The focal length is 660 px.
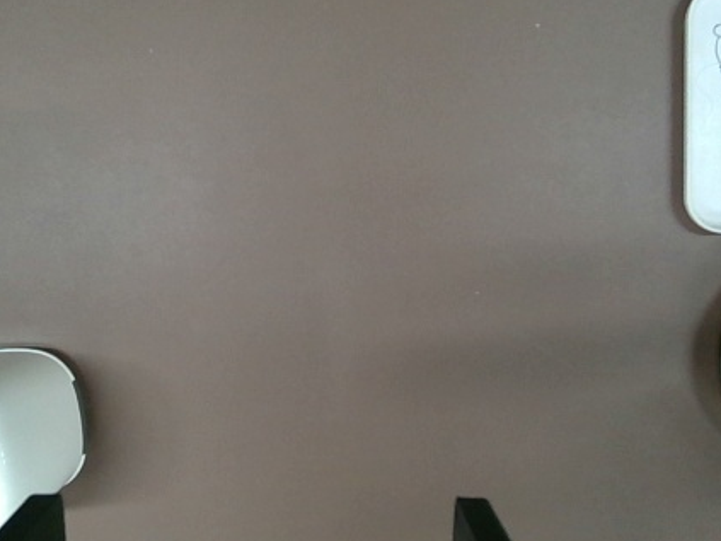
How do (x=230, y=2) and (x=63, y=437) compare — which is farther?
(x=230, y=2)

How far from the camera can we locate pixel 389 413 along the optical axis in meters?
0.627

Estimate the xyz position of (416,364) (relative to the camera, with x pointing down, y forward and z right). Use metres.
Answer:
(0.088, 0.625, 0.052)

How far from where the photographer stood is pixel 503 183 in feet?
2.035

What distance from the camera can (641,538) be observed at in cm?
65.4

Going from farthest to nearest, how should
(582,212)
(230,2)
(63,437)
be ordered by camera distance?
(582,212)
(230,2)
(63,437)

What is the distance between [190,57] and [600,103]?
14.74 inches

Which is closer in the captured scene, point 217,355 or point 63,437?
point 63,437

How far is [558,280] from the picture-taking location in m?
0.630

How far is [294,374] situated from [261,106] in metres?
0.249

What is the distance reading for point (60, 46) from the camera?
580mm

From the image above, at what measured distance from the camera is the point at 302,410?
62.0cm

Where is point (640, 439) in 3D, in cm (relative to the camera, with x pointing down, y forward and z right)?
(16.1, 64.7, 26.4)

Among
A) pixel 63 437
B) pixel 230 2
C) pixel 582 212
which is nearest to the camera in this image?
pixel 63 437

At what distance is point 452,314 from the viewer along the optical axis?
625mm

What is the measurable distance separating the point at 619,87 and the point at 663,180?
0.307 ft

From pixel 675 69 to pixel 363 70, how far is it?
0.282 meters

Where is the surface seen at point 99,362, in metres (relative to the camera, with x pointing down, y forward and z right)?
(0.087, 0.602, -0.246)

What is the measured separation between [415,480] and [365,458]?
0.171ft

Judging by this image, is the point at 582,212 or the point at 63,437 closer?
the point at 63,437

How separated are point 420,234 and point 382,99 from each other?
0.416 feet

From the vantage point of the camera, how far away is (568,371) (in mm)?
637

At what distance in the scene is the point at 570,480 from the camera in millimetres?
645
